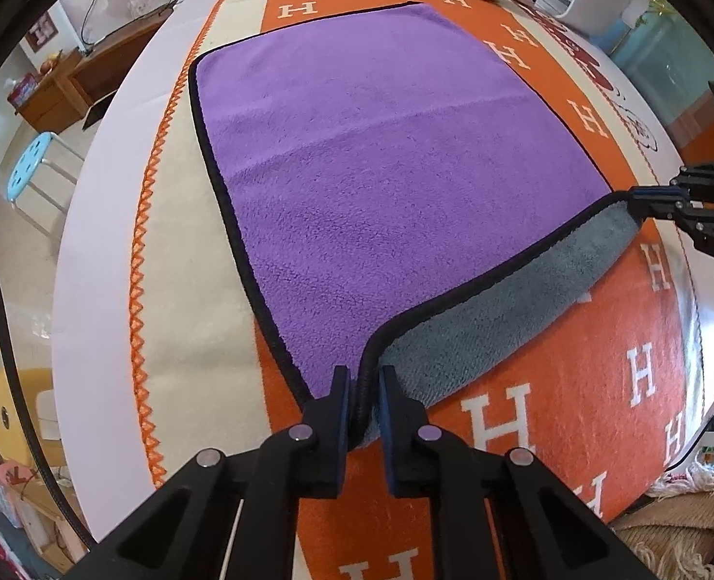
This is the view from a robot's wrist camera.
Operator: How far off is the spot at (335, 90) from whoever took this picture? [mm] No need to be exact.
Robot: Around 179 mm.
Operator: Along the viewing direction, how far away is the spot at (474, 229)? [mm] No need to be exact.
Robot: Around 158 mm.
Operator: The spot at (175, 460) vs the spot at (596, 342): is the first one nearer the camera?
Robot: Yes.
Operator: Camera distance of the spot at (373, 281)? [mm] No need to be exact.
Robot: Around 147 mm.
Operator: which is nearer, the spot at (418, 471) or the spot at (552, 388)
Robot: The spot at (418, 471).
